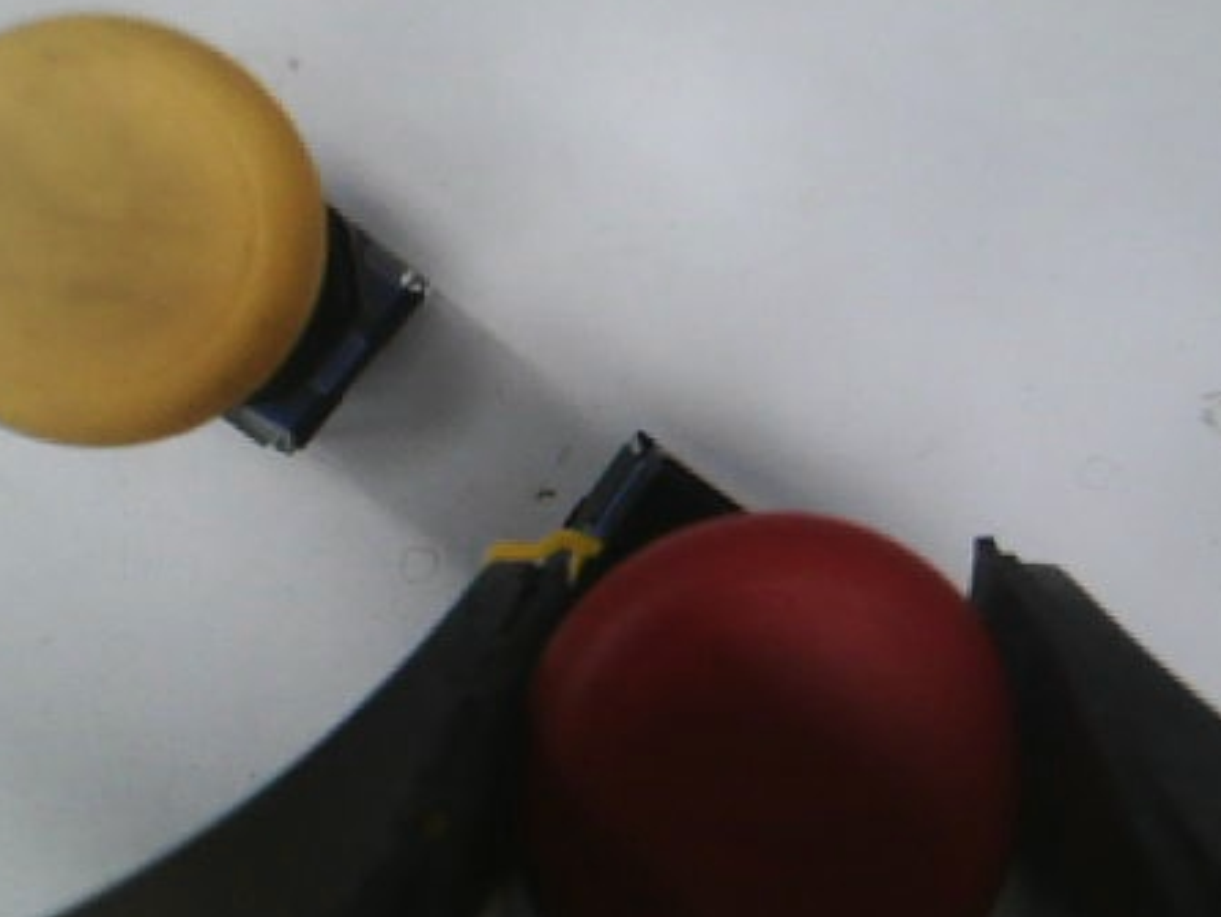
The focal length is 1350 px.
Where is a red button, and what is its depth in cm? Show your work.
Position in the image: (773, 776)
Endpoints: (529, 685), (1002, 880)
Apparent size = √((1002 − 529)² + (880 − 685)²) = 512 px
True size ≈ 3.7 cm
Depth = focal length × true size ÷ apparent size = 1350 × 3.7 ÷ 512 = 9.8 cm
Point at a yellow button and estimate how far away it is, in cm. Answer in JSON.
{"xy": [105, 228], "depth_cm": 11.9}
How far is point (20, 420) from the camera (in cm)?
12.0
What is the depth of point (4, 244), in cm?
11.8
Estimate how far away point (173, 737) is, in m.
0.19
